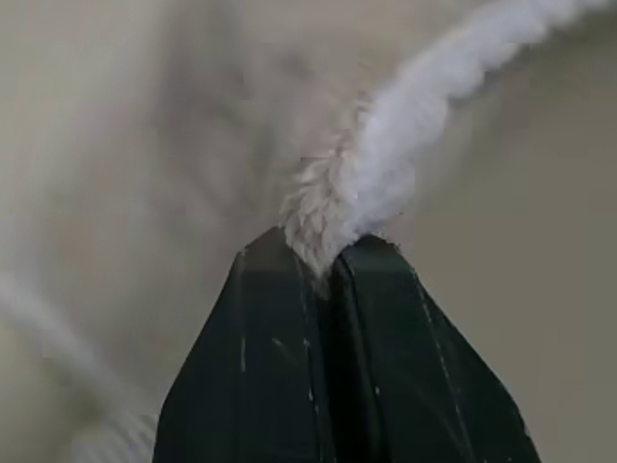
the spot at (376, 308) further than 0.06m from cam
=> Yes.
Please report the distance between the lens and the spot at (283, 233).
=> 8.7cm.
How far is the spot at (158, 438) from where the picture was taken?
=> 6.3cm.
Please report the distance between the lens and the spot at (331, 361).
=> 7.8cm.
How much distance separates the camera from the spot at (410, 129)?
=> 9.9cm.
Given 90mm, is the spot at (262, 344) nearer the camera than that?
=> Yes.
